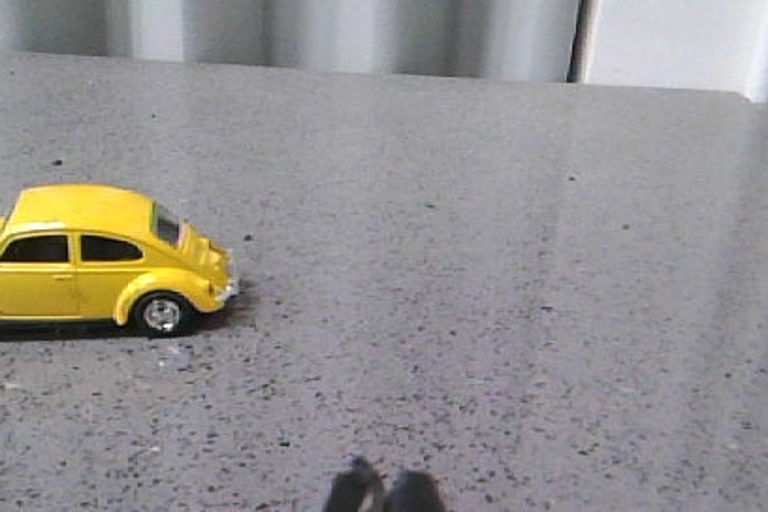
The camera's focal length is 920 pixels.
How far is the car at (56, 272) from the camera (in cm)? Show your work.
Physical size ≈ 4.7 cm
Edges: (53, 185), (58, 320)
Size in the image = sqrt((58 - 53)^2 + (320 - 185)^2) = 135 px
Distance from the camera = focal length * physical size / size in the image = 920 * 4.7 / 135 = 32.0 cm
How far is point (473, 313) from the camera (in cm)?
33.8
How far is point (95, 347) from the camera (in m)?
0.300
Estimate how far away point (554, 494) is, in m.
0.249
